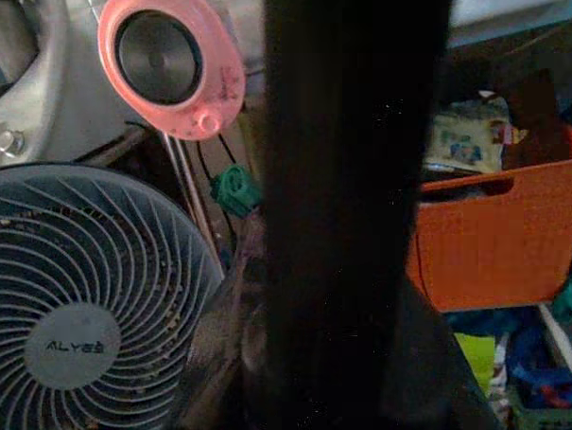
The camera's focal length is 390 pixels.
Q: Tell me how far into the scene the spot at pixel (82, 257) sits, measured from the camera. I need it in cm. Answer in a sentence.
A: The estimated depth of the spot at pixel (82, 257) from the camera is 28.7 centimeters.
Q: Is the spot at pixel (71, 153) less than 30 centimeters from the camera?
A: no
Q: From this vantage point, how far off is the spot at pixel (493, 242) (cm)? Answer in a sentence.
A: Seen from the camera, the spot at pixel (493, 242) lies at a depth of 45.0 centimeters.
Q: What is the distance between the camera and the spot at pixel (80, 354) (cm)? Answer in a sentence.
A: The spot at pixel (80, 354) sits 27.8 centimeters from the camera.
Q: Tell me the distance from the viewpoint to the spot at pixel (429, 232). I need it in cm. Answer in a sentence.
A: From the look of it, the spot at pixel (429, 232) is 45.1 centimeters from the camera.
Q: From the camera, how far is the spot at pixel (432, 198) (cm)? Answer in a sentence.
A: From the viewpoint of this photo, the spot at pixel (432, 198) is 43.7 centimeters away.
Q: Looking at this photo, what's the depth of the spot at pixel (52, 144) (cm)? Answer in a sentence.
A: The spot at pixel (52, 144) sits 61.5 centimeters from the camera.
